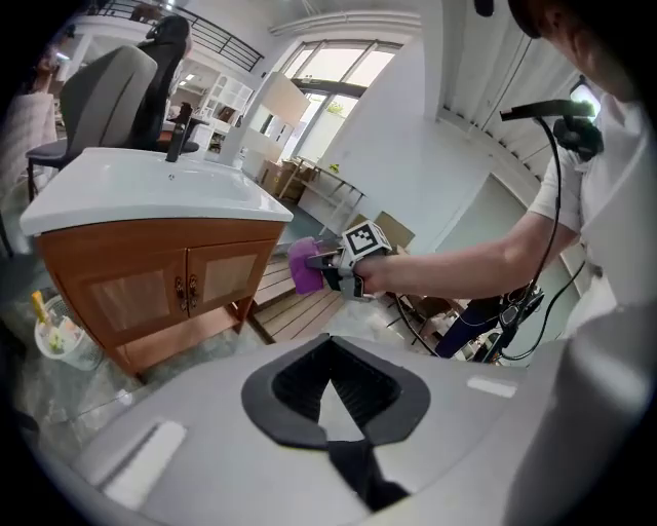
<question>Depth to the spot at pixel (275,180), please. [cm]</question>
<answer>About 231.6 cm.</answer>
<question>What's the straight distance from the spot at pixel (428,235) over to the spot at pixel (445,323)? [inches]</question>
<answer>About 57.3 in.</answer>
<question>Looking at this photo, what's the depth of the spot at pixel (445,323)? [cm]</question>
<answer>About 208.4 cm.</answer>
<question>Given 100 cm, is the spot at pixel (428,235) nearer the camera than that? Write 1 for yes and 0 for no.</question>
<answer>0</answer>
